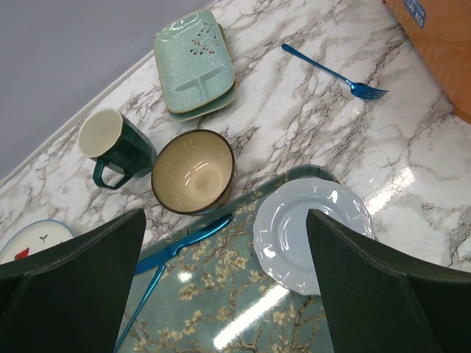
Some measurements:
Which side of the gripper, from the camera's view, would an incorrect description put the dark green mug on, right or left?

right

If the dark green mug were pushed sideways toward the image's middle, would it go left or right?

right

